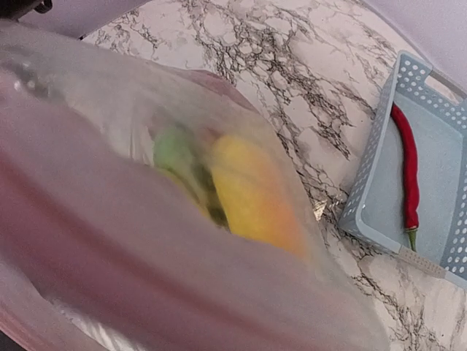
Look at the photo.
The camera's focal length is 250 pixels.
what sideways move puts the gripper in line with the blue-grey lattice basket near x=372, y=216 (inches)? Just the number. Positive means right. 7.7
State the distance between the gripper fingertips and the red chilli. In inches, please. Just the number. 13.7
Along the approach axis only, how far from the fingertips to the blue-grey lattice basket (inches)? Just the number. 7.2
